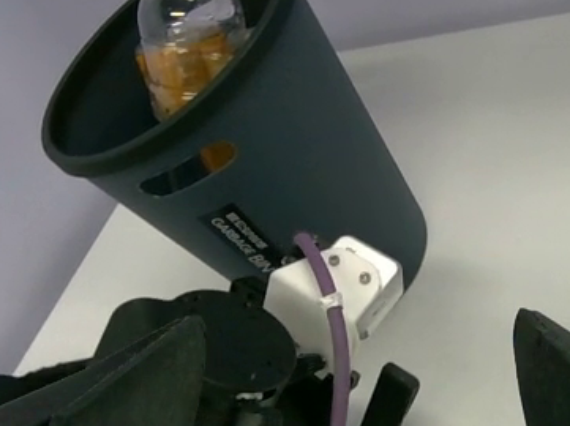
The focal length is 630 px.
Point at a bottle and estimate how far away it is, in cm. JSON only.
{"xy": [193, 30], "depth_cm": 35.7}
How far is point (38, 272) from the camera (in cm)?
76.1
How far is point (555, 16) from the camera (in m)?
0.628
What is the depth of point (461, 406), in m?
0.432
